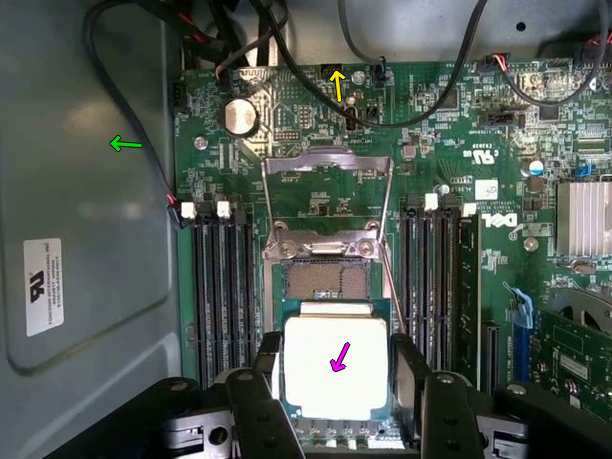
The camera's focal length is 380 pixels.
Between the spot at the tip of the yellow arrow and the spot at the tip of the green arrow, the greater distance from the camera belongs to the spot at the tip of the yellow arrow.
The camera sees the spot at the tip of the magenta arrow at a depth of 6 inches.
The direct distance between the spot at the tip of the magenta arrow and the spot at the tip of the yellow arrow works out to 6 inches.
